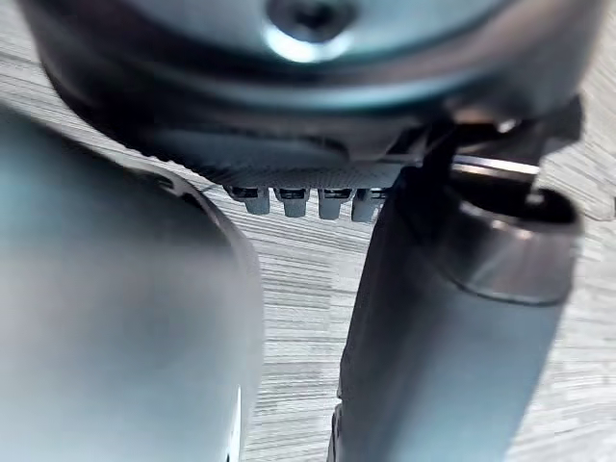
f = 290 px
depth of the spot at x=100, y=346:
3in
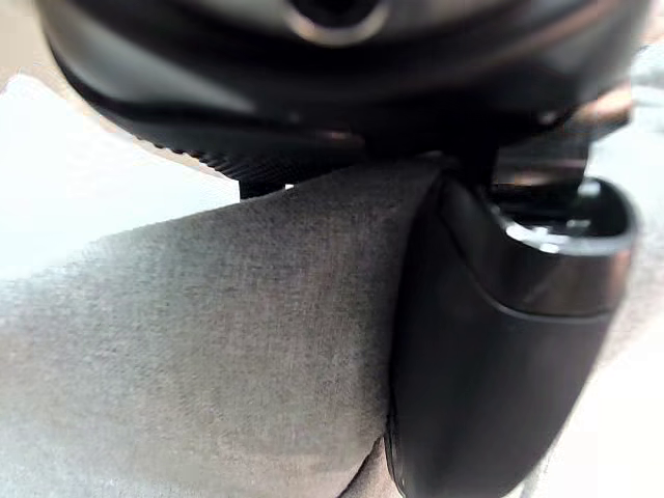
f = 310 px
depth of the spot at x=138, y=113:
2in
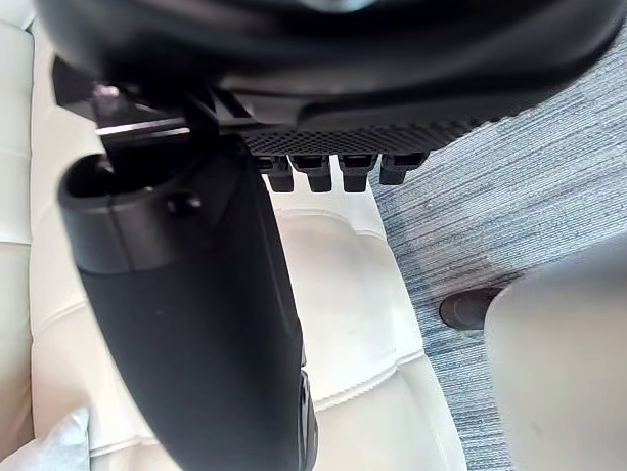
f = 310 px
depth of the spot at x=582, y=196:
19in
